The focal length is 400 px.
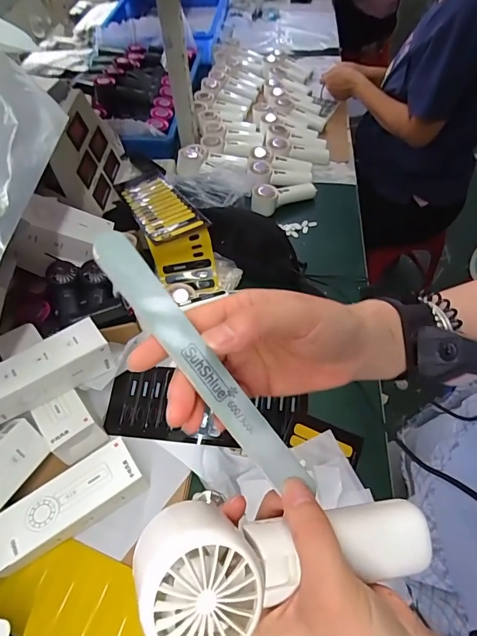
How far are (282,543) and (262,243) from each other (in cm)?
61.8

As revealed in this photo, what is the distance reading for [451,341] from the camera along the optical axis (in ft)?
0.75

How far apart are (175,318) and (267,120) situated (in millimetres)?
994

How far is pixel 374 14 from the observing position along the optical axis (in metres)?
1.96

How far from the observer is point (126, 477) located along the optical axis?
50.5cm

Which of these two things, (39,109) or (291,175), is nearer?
(39,109)

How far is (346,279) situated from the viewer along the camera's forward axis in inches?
31.60

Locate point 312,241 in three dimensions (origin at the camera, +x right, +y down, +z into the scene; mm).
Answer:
(159, -166, 867)

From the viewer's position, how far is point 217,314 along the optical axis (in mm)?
230

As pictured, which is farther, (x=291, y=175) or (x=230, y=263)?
(x=291, y=175)

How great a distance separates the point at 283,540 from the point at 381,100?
114.7 centimetres

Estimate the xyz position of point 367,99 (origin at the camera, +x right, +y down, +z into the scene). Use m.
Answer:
(0.350, -0.592, 1.085)

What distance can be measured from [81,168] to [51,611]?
0.72m

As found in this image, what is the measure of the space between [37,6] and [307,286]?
55.7 cm

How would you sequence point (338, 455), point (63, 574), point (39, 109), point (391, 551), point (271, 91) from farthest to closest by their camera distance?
point (271, 91) → point (338, 455) → point (63, 574) → point (39, 109) → point (391, 551)

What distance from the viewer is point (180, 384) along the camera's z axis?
0.21 metres

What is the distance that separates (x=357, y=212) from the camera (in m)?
0.93

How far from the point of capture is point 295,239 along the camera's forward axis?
2.840 feet

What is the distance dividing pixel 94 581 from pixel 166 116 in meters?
1.00

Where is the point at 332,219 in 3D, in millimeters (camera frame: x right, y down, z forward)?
(215, -224, 914)

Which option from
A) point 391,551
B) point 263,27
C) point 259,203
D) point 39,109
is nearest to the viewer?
point 391,551

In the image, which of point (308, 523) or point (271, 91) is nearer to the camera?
point (308, 523)

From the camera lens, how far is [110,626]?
459 millimetres
